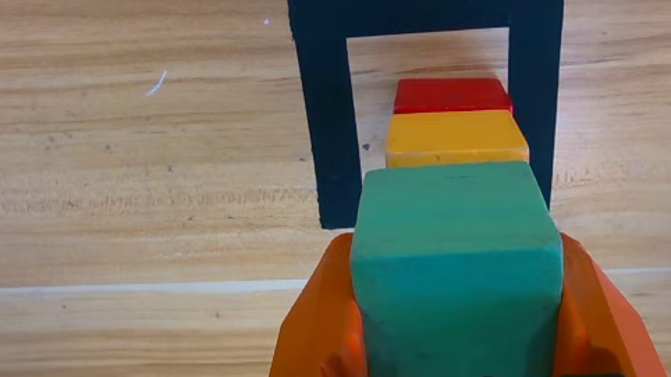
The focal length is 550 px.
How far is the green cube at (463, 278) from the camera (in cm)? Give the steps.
True size ~ 4.4 cm
Edges: (353, 284), (563, 273)
Size in the image = sqrt((563 - 353)**2 + (284 - 273)**2) = 210 px
Depth = focal length * true size / size in the image = 550 * 4.4 / 210 = 11.5 cm
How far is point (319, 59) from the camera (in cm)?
21.4
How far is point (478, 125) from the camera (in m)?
0.17
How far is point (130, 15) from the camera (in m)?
0.21
